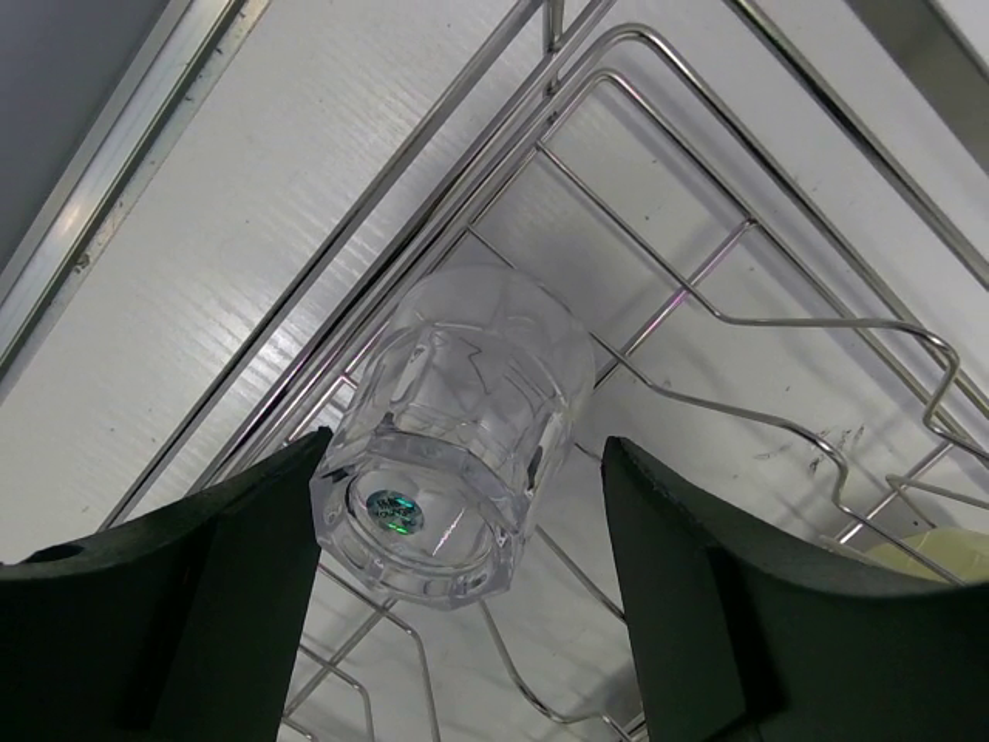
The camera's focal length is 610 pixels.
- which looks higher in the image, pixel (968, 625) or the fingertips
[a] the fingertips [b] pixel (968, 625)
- a
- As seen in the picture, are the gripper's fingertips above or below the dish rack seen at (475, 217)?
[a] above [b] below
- b
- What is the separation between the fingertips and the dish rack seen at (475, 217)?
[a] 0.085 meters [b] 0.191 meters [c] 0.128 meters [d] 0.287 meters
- a
